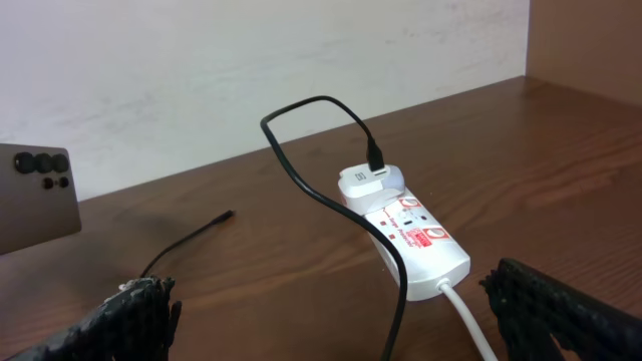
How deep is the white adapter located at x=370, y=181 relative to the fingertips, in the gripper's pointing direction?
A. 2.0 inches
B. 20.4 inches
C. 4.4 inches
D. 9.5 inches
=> D
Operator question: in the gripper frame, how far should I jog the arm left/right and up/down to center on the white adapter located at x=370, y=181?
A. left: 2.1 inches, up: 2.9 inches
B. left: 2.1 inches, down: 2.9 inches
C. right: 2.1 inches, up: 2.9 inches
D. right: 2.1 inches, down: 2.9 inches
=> D
